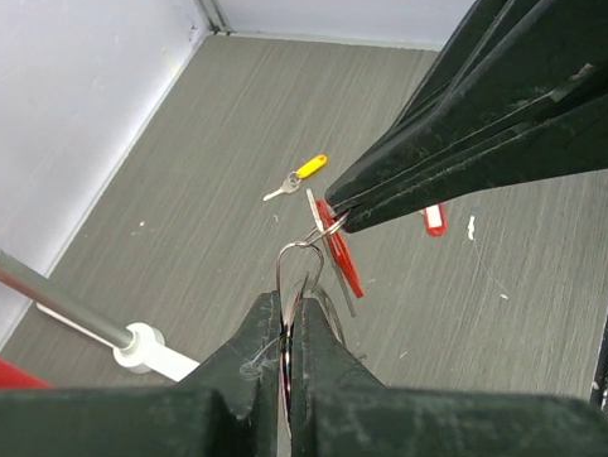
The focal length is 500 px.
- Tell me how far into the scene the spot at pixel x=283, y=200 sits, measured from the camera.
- 67.3 centimeters
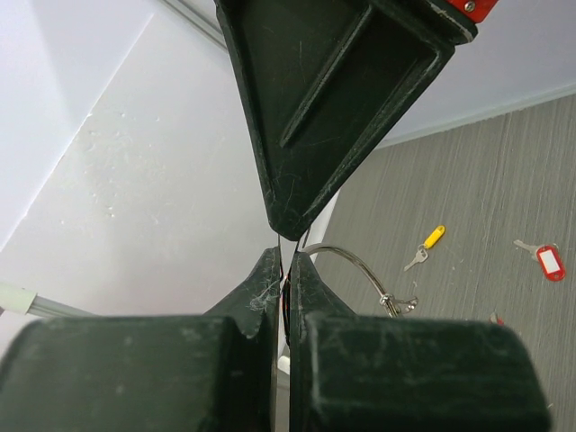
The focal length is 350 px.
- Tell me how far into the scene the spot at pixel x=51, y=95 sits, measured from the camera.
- 61.9 centimeters
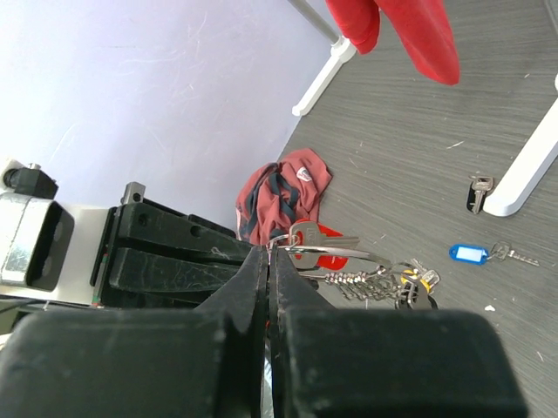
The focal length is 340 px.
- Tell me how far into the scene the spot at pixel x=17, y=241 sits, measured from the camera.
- 15.0 centimeters
